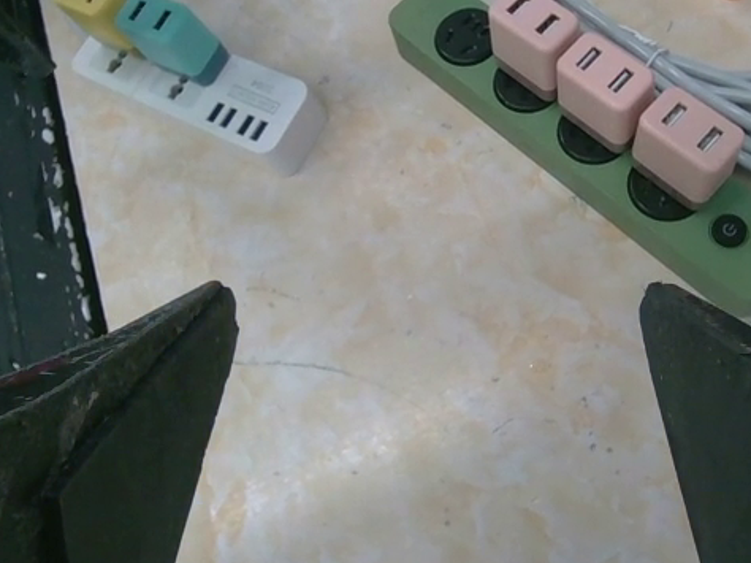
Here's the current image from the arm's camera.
Prompt: Does the white power strip near (255, 108) sit sideways between the socket near (737, 271) and the image's right edge?
Response: No.

Prompt: If you cropped inward from the left edge of this photo, which would be cut off first, the white power strip near (255, 108) or the socket near (737, 271)?
Response: The white power strip.

